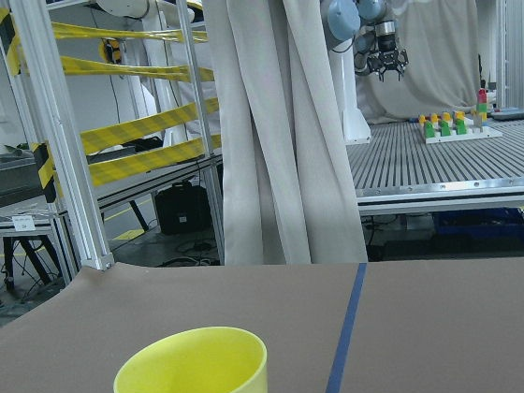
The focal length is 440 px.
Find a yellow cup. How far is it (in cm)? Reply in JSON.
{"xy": [192, 390], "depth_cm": 26.3}
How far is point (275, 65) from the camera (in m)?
1.024
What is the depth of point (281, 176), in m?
1.052
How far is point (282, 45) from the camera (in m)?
1.027
